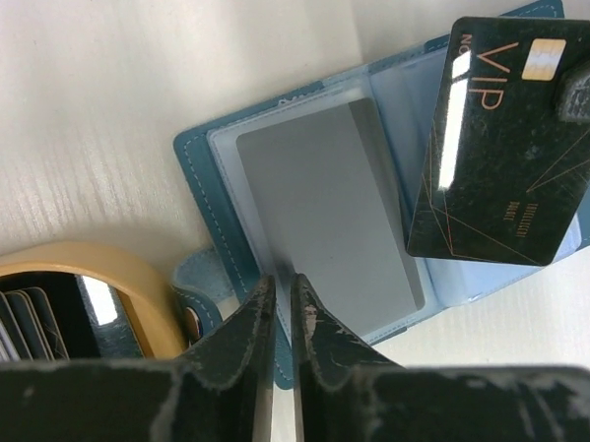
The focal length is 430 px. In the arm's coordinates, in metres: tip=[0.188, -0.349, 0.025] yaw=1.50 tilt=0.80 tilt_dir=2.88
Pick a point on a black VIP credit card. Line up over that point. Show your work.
Black VIP credit card: at (512, 161)
Spot straight below the gripper: (275, 275)
Error right in the picture: about 0.070 m
Error up in the picture: about 0.042 m
Picture right, in the arm's axes = (cos(yaw), sin(yaw)) = (cos(1.50), sin(1.50)) = (0.071, 0.997)
Picture up, in the arm's axes = (-sin(yaw), cos(yaw)) = (-0.997, 0.071)
Move = error right * picture right + error up * picture up = 0.070 * (0.071, 0.997) + 0.042 * (-0.997, 0.071) = (-0.037, 0.073) m
Target = tip + move = (0.188, -0.349) + (-0.037, 0.073) = (0.151, -0.276) m
Length of the move = sqrt((-0.037)^2 + 0.073^2) = 0.082 m
Lined up before the move (within 0.02 m)? 0.082 >= 0.02, so no
